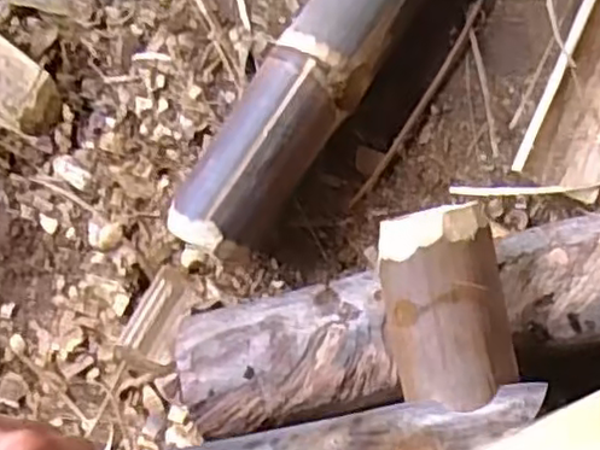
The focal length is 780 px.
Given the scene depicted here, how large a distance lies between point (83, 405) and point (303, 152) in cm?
20.2

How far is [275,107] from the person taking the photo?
16.32 inches

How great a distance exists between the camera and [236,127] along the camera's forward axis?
0.42m

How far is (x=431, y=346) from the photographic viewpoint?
0.35 meters

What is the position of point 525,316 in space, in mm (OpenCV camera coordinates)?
(117, 47, 387)

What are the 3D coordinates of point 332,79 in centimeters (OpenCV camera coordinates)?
(2.0, -7.2, 41.2)

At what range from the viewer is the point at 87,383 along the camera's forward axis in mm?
474

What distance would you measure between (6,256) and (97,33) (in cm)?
13.9

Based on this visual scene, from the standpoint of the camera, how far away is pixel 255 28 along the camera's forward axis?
0.47 metres

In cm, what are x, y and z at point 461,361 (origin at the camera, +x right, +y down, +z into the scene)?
(7.6, 6.3, 34.9)

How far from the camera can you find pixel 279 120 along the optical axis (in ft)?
1.35

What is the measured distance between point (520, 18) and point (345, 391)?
0.23 meters

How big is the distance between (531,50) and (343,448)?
252mm

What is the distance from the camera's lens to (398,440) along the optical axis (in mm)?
340

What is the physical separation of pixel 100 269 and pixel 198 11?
157 millimetres

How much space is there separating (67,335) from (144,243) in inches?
2.81

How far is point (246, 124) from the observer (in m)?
0.42

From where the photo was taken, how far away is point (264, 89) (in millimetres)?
420
